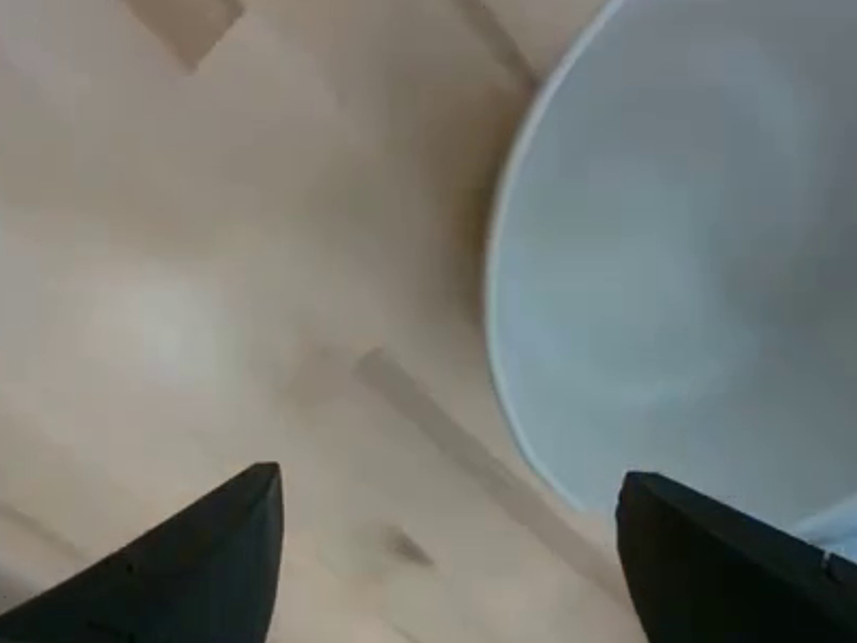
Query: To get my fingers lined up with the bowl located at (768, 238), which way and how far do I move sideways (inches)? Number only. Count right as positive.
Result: 5.9
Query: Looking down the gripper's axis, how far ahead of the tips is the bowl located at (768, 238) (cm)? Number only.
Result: 19.8
